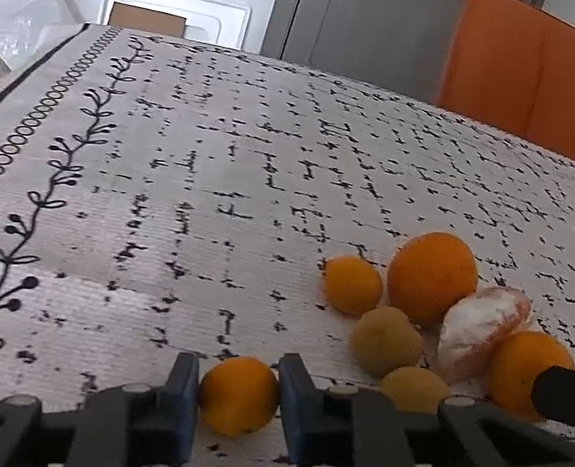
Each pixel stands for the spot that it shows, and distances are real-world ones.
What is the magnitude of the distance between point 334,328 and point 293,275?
3.2cm

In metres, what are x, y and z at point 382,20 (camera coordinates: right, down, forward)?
(0.322, -0.697, 1.625)

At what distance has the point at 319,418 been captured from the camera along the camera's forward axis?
0.102 m

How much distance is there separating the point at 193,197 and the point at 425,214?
145mm

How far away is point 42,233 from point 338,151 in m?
0.216

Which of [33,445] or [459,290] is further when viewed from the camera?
[459,290]

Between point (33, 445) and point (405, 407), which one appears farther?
point (405, 407)

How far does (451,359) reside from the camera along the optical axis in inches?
7.74

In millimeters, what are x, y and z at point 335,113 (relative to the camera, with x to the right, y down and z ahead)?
(40, -97, 422)

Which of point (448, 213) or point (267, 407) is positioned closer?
point (267, 407)

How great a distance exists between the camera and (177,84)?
0.374 meters

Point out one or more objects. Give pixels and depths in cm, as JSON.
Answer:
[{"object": "small mandarin", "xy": [239, 396], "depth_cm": 13.1}, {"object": "patterned cloth", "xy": [177, 193], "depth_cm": 25.4}]

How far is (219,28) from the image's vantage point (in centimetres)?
158.9

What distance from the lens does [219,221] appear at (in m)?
0.245

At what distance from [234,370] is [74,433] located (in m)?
0.055

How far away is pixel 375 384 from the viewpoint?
19.7 centimetres

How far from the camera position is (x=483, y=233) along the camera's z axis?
323 millimetres

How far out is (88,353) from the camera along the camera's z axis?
0.540 ft
